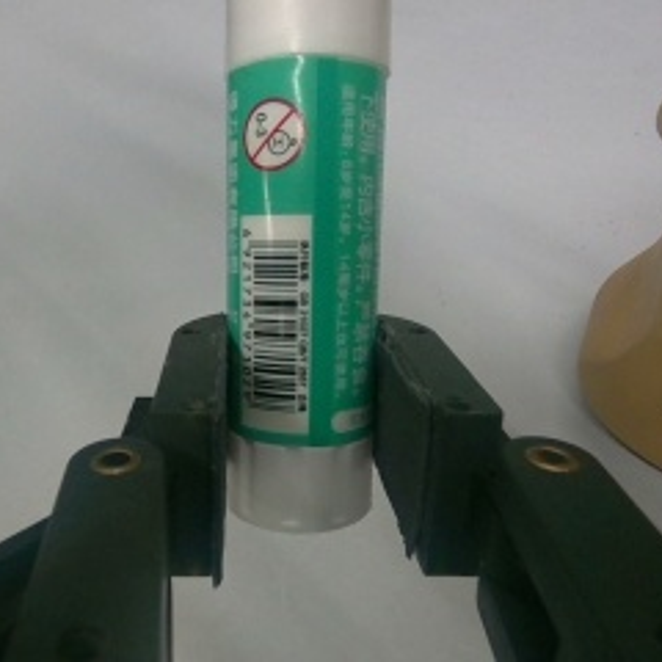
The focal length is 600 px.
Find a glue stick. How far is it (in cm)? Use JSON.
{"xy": [307, 45], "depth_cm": 8.1}
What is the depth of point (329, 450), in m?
0.089
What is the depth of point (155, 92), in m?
0.288
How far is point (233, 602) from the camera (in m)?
0.157
